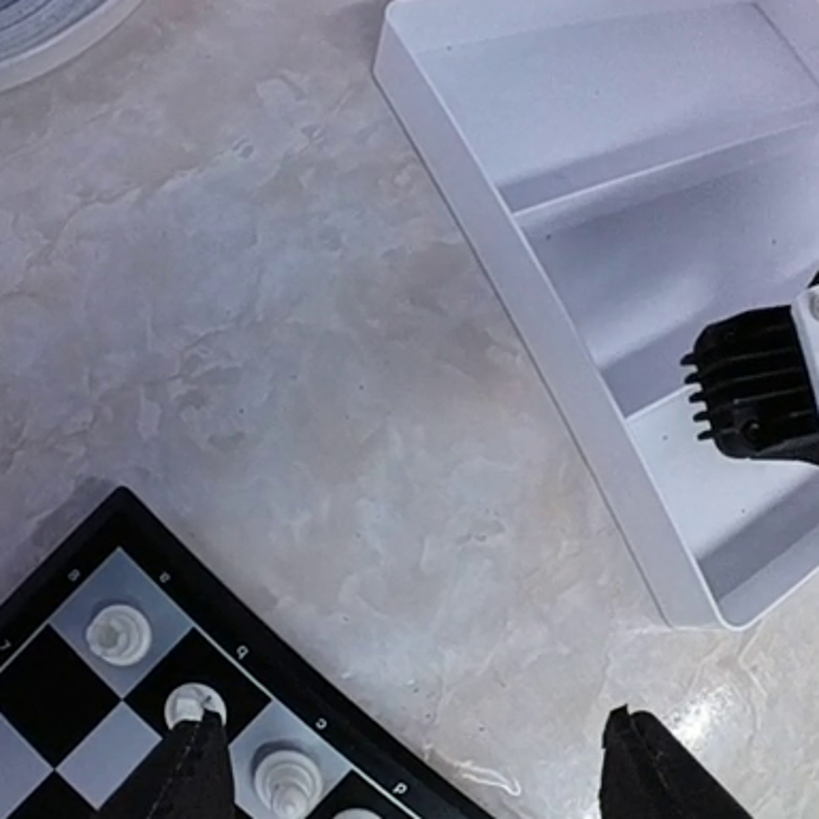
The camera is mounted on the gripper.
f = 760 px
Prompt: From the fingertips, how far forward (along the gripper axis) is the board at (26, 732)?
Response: Around 0.061 m

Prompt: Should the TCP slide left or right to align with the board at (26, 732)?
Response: Left

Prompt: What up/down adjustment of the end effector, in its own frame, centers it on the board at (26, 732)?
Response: 0.088 m down

